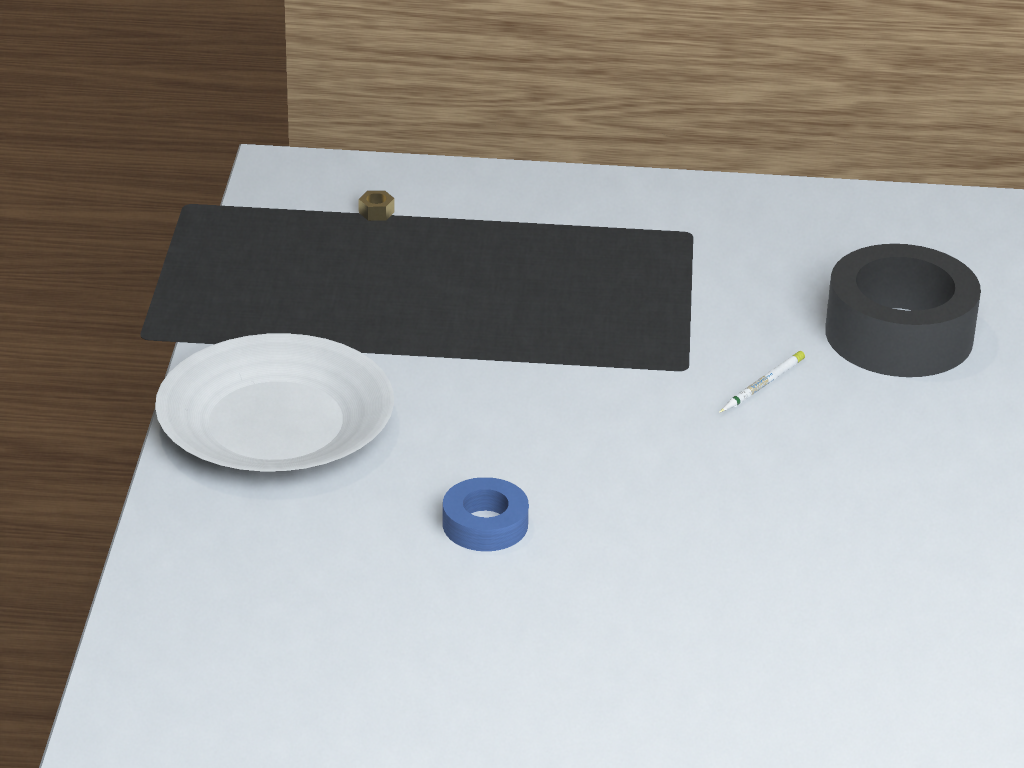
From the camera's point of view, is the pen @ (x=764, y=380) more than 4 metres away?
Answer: No.
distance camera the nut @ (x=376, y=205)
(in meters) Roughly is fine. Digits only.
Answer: 2.2
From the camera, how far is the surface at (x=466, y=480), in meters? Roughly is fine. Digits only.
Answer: 1.9
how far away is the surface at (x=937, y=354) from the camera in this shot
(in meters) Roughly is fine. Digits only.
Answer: 2.0
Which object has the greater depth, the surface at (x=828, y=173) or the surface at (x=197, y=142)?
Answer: surface at (x=197, y=142)
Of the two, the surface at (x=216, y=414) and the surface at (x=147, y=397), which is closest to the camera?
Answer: surface at (x=216, y=414)
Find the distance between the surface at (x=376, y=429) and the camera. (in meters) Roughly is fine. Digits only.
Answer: 1.9
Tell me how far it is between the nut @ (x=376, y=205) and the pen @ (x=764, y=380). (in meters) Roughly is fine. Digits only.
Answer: 0.4
